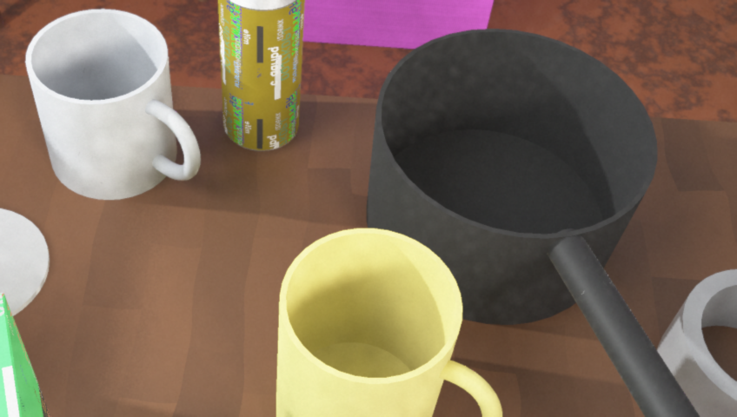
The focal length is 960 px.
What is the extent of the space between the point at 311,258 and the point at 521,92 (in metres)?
0.25

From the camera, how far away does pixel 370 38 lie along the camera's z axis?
5.824 feet

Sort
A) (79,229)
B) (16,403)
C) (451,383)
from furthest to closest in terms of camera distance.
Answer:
1. (79,229)
2. (451,383)
3. (16,403)

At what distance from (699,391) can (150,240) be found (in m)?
0.34

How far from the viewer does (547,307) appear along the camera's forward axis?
0.59 m

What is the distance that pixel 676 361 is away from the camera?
560 millimetres

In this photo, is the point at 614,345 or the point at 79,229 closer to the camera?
the point at 614,345

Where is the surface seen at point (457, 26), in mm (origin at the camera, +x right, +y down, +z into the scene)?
(163, -332, 1752)

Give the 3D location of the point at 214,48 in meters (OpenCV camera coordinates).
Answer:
(-0.282, -0.293, 1.752)

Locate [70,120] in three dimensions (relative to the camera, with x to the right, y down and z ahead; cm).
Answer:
(-17.8, -5.3, 57.3)

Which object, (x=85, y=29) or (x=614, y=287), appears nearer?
(x=614, y=287)

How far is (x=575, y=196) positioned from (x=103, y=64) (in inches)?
13.14

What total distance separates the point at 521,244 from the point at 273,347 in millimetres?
162

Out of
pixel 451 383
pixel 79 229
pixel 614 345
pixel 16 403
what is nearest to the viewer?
pixel 16 403

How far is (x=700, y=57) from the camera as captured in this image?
1.86 meters

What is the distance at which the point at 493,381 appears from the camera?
1.883 ft

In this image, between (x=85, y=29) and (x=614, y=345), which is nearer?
(x=614, y=345)

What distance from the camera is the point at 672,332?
1.875 feet

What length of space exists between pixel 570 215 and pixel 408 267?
191 millimetres

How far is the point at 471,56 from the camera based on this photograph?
0.64 m

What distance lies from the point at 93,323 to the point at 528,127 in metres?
0.33

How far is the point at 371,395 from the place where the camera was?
0.45 meters

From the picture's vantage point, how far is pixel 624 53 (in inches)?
72.70
